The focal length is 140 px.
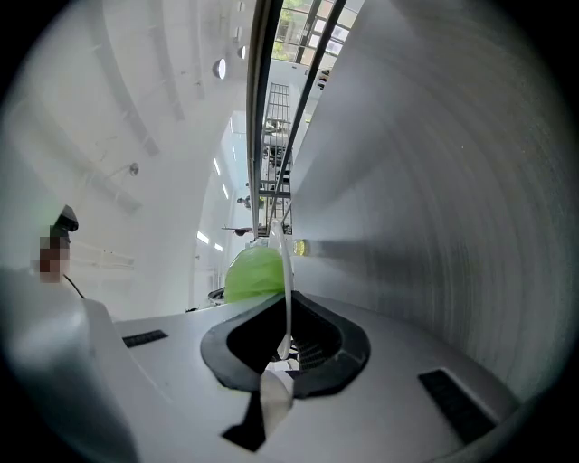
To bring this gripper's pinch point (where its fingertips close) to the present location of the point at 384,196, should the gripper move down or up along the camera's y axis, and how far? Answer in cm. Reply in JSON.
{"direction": "up", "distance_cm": 9.8}

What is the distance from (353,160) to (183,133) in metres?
4.09

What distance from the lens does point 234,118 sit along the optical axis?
376.1cm

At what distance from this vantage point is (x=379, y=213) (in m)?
0.17

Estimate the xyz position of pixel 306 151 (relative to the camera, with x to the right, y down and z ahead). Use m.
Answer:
(0.063, -0.309, 0.498)

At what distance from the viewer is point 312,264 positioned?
15.92 inches

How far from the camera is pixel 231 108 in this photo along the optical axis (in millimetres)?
3514

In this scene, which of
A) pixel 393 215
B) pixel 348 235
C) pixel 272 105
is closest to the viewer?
pixel 393 215

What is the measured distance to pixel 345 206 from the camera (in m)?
0.26

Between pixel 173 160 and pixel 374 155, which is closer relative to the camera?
pixel 374 155

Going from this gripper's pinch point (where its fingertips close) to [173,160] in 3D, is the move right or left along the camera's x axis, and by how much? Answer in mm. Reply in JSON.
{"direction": "left", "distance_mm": 2546}

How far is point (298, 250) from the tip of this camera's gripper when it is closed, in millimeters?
365

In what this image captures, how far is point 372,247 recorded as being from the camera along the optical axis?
18.5 centimetres

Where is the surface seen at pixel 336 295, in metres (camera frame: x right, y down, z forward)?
(0.098, 0.141, 0.268)

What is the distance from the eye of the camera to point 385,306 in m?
0.15

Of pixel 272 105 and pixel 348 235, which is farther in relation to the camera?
pixel 272 105

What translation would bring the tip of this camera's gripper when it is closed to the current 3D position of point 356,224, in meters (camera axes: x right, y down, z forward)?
(0.122, -0.061, 0.117)

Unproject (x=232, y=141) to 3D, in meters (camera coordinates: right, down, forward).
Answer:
(-2.002, -3.066, 4.093)

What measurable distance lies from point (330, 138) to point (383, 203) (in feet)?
0.81

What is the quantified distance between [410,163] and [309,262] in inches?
14.39

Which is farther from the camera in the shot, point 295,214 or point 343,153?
point 295,214

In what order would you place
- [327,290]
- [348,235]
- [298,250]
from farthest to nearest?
1. [298,250]
2. [327,290]
3. [348,235]

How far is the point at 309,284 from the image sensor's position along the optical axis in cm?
41.2

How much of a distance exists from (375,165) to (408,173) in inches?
2.39

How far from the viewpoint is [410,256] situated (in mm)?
124

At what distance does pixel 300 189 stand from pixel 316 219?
0.688 feet

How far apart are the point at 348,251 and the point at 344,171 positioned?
16.4 cm
